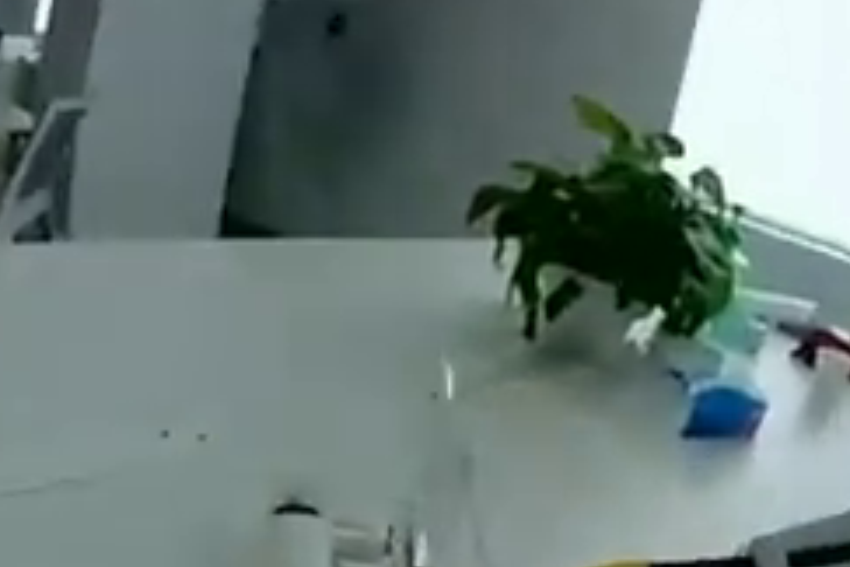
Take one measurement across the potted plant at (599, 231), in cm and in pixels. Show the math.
Physical size ≈ 33.7 cm
Edges: (534, 161), (692, 330)
Size in pixels = √((692 − 534)² + (330 − 161)²) = 231 px
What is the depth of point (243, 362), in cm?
79.2
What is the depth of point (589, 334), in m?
1.046
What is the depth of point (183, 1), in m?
2.706
